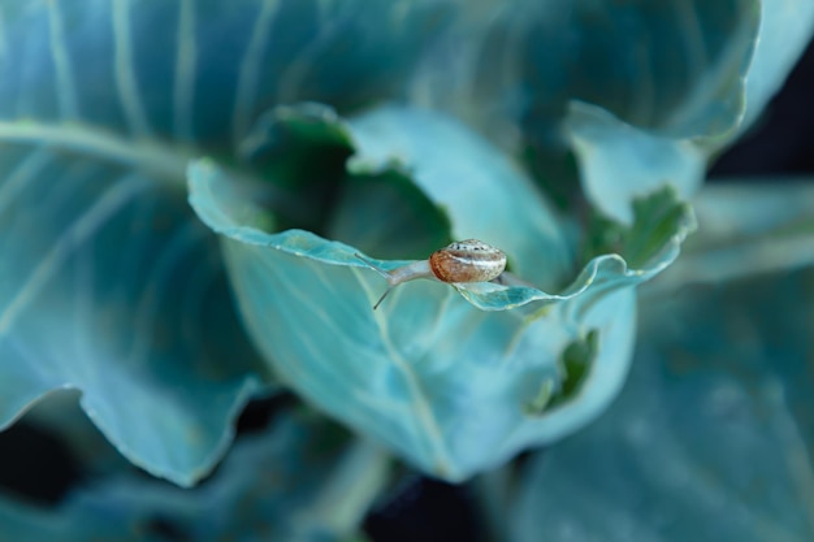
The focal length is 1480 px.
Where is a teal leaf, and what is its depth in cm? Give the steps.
Location: (431, 335)
Edge pixels: (239, 304), (626, 363)
Apparent span = √((626 - 239)² + (363 - 304)²) = 391 px
Real span ≈ 6.5 cm
Depth = focal length · real span / apparent span = 1480 · 6.5 / 391 = 24.6 cm
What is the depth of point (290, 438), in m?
0.326
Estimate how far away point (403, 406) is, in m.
0.254
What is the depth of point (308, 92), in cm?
29.2
